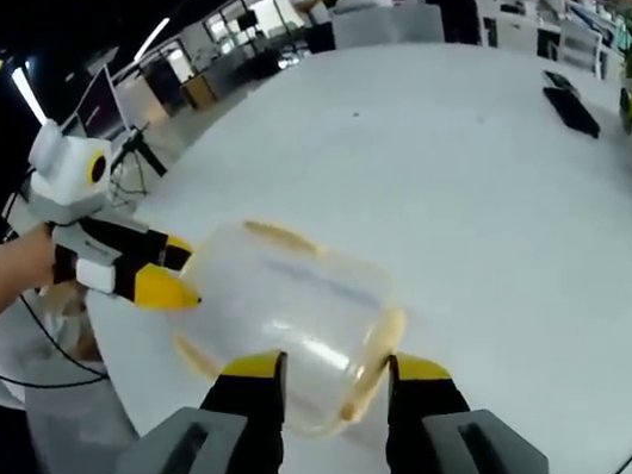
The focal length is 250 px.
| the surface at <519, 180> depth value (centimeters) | 21 |
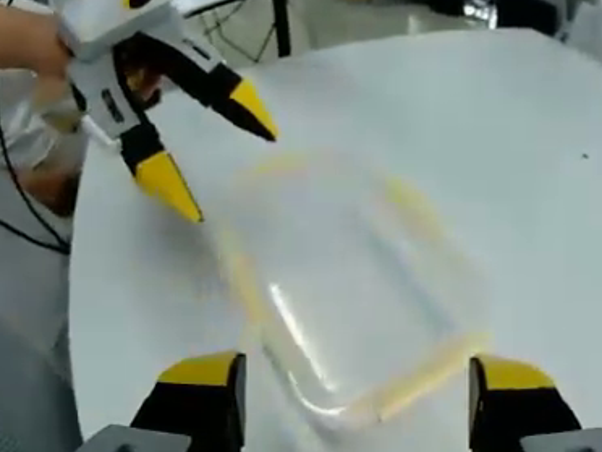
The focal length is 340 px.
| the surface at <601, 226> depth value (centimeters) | 24 |
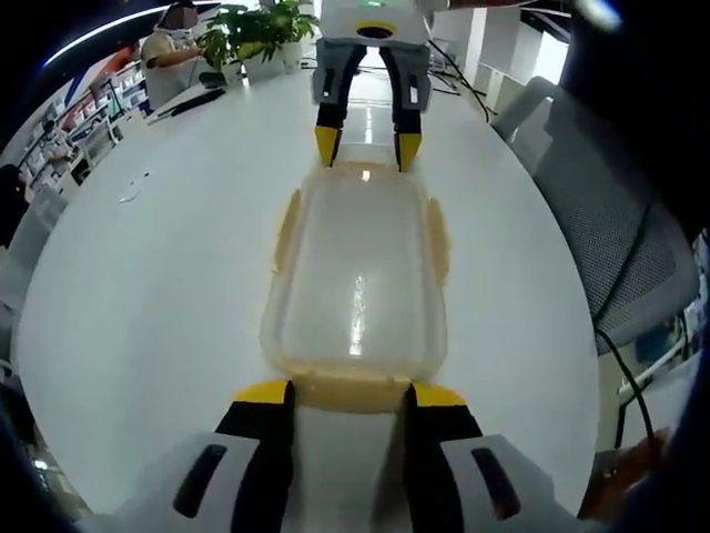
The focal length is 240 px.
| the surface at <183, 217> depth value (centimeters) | 19 |
